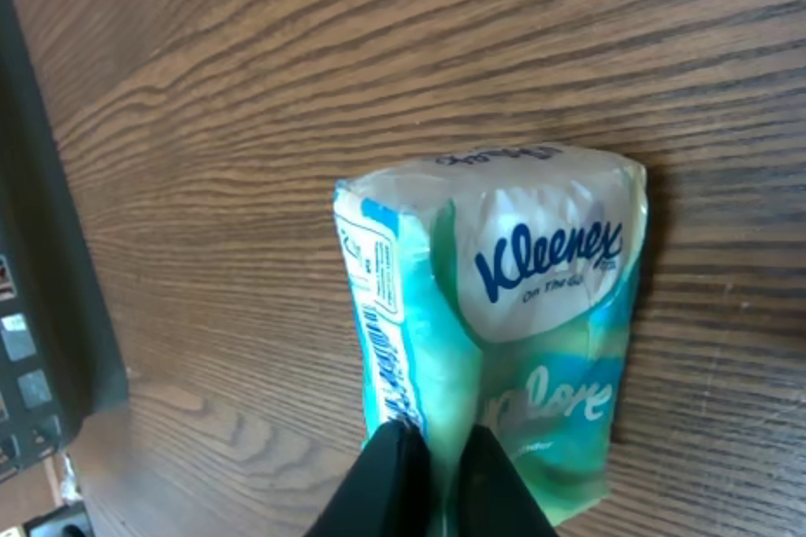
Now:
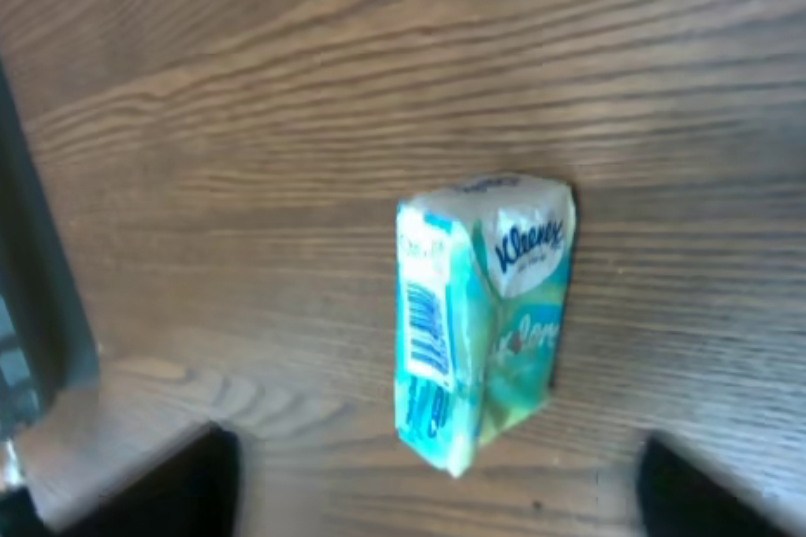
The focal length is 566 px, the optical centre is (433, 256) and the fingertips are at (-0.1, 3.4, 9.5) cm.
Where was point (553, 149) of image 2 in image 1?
[634, 114]
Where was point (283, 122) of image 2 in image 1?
[281, 106]
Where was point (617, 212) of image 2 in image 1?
[740, 209]
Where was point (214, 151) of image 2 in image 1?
[214, 148]
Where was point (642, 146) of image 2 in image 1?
[785, 96]
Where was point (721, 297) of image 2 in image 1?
out of view
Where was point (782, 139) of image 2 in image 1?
out of view
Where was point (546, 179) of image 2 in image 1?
[608, 152]
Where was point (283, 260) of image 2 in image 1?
[291, 279]
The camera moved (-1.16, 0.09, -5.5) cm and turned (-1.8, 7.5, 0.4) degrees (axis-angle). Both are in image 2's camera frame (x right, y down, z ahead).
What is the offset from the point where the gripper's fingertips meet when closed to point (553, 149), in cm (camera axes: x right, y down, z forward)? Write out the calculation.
In image 1: (634, 114)
Lens distortion: small
Corrected for the turn = (634, 114) rotated by (1.8, -7.5, -0.4) degrees = (554, 99)
Parallax in y = 99 − 149 = -50 px
Pixels from centre = 99 − 256 = -157 px
Depth = (focal length × move down − pixels from centre × move ahead) / parallax = (566 × 0.09 − (-157) × (-5.5)) / (-50) = (50.94 − 863.5) / (-50) = -812.56 / (-50) = 16.3 cm
Right of the camera = (x − centre x) × depth / focal length = (553 − 433) × 16.3 / 566 = 3.5 cm
Down from the camera = (y − centre y) × depth / focal length = (149 − 256) × 16.3 / 566 = -3.1 cm
From the fingertips = (right, down, depth) − fingertips = (3.5, -3.1, 16.3) − (-0.1, 3.4, 9.5) = (3.6, -6.5, 6.8) cm
If I closed now, would that point be between the fingertips? no
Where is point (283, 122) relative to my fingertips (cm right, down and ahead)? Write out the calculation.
In image 1: (281, 106)
Lens distortion: small
Corrected for the turn = (281, 106) rotated by (1.8, -7.5, -0.4) degrees = (195, 81)
Parallax in x = 195 − 283 = -88 px
Pixels from centre = 195 − 433 = -238 px
Depth = (focal length × move right − pixels from centre × move ahead) / parallax = (566 × (-1.16) − (-238) × (-5.5)) / (-88) = (-656.56 − 1309) / (-88) = -1965.56 / (-88) = 22.3 cm
Right of the camera = (x − centre x) × depth / focal length = (283 − 433) × 22.3 / 566 = -5.9 cm
Down from the camera = (y − centre y) × depth / focal length = (122 − 256) × 22.3 / 566 = -5.3 cm
From the fingertips = (right, down, depth) − fingertips = (-5.9, -5.3, 22.3) − (-0.1, 3.4, 9.5) = (-5.8, -8.7, 12.8) cm
If I closed now, would that point be between the fingertips? no
